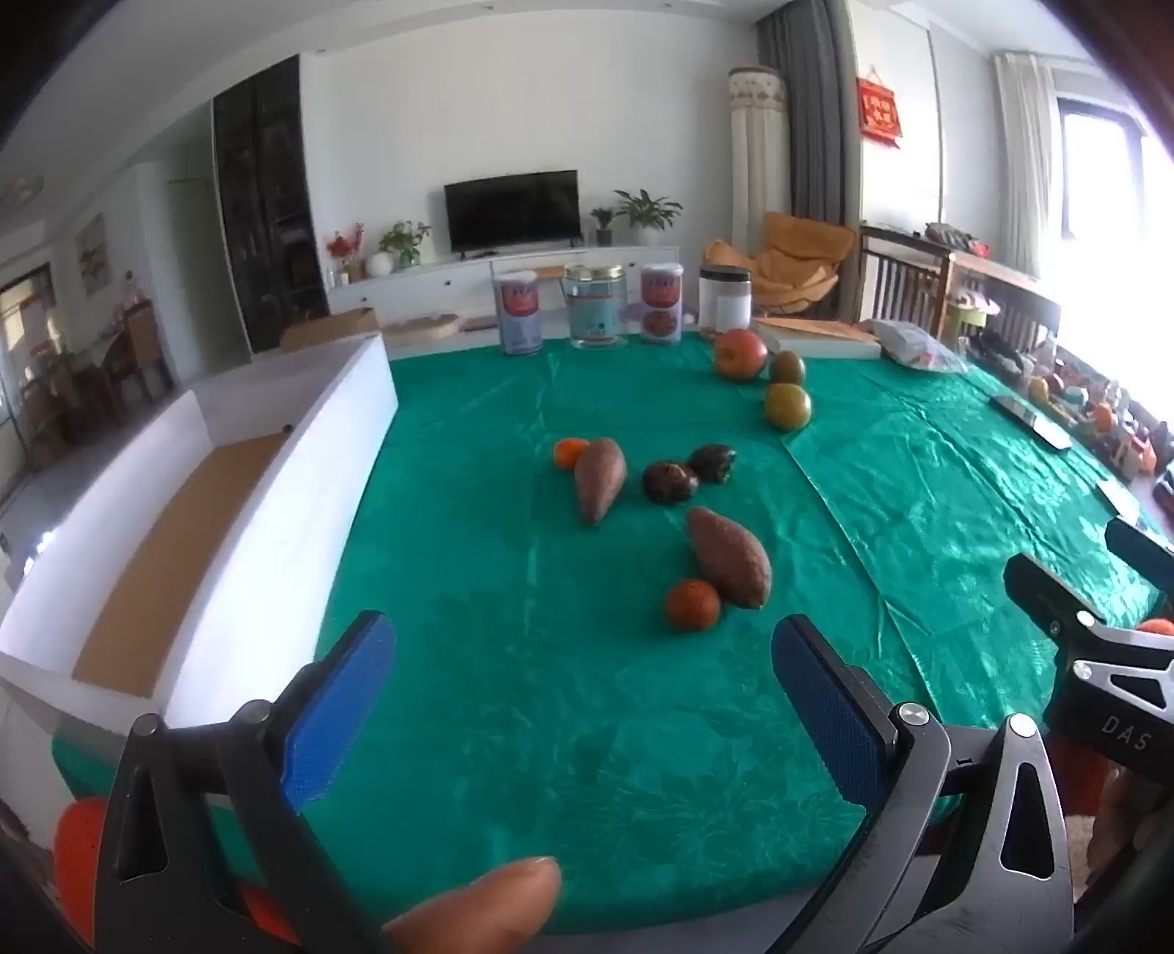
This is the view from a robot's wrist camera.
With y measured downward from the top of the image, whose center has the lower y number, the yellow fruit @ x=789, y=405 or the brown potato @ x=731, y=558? the yellow fruit
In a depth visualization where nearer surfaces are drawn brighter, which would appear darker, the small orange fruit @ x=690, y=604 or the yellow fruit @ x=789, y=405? the yellow fruit
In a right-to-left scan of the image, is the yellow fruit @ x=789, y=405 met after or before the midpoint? before
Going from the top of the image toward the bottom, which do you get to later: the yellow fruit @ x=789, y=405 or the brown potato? the brown potato
